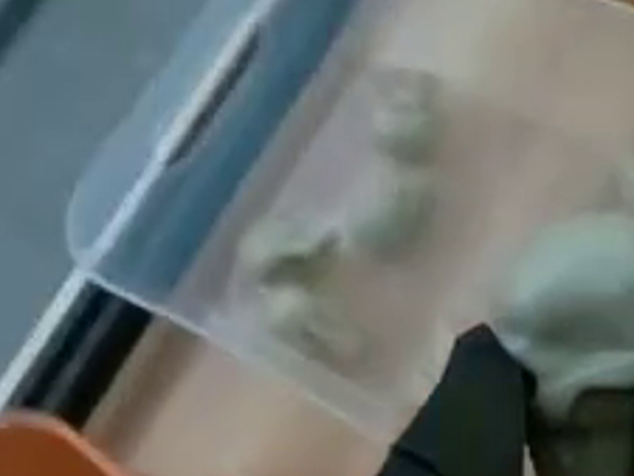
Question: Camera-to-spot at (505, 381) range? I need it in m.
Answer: Roughly 0.09 metres.

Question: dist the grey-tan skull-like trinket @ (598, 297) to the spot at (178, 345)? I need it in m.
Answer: Roughly 0.27 metres.

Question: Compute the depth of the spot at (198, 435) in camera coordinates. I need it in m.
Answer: Roughly 0.33 metres.

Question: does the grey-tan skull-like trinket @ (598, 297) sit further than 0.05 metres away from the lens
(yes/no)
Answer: Yes.

